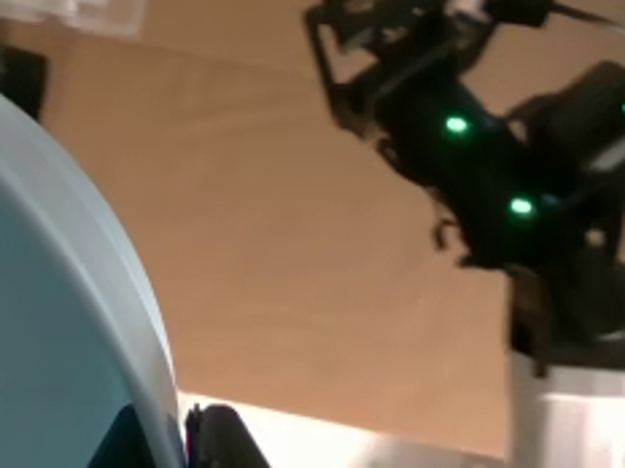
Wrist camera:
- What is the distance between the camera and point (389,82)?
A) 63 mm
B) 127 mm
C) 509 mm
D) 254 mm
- C)
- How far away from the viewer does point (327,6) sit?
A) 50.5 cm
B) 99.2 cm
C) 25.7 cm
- A)
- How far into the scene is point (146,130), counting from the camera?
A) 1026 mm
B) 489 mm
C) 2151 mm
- A)
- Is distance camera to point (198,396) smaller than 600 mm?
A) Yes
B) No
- B)
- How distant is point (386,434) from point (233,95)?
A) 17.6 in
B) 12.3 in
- A)
